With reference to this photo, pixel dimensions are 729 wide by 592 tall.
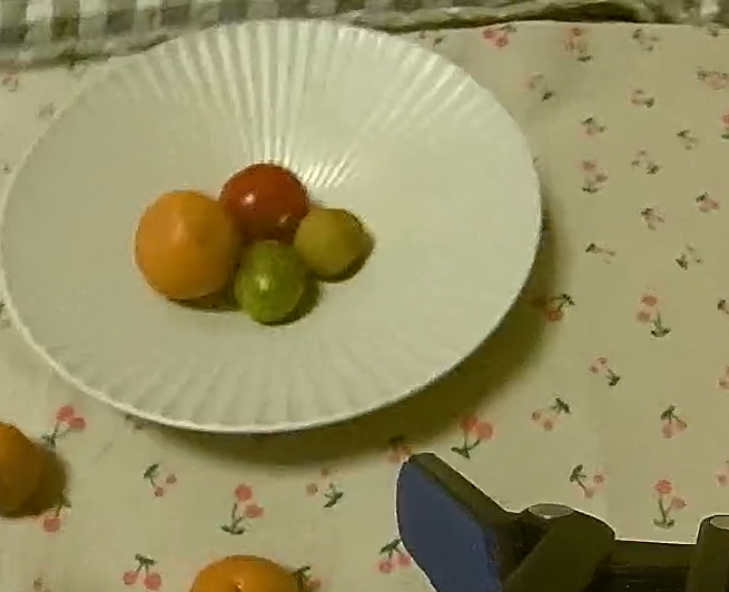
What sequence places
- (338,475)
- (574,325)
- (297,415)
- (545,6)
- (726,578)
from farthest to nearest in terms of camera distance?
(545,6) > (574,325) > (338,475) > (297,415) > (726,578)

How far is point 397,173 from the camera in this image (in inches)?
13.85

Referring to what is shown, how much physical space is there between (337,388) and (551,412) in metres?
0.086

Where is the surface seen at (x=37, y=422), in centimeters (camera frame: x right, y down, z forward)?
(-12.4, 5.0, 29.9)

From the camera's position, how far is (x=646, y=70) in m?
0.398

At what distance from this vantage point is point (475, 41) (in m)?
0.406

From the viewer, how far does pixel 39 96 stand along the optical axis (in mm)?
407

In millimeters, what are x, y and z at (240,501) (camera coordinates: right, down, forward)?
(-42, 72, 283)

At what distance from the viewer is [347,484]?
286 millimetres

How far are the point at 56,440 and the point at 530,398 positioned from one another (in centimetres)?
17.9

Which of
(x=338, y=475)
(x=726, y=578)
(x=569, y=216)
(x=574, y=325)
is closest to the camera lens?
(x=726, y=578)

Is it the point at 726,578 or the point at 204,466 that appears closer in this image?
the point at 726,578

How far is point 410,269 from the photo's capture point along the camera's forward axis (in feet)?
1.053

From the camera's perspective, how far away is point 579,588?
0.081 meters

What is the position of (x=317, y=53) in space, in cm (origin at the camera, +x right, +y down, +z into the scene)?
(-1.9, -11.2, 37.4)

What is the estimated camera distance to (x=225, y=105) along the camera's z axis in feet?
1.215

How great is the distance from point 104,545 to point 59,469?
36mm

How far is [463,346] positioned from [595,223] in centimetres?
11.9

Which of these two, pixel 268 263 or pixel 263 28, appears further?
pixel 263 28

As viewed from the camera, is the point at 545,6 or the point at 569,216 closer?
the point at 569,216

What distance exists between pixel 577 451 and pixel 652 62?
214 millimetres

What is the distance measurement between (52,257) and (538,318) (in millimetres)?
194

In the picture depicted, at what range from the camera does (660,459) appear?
29.0cm
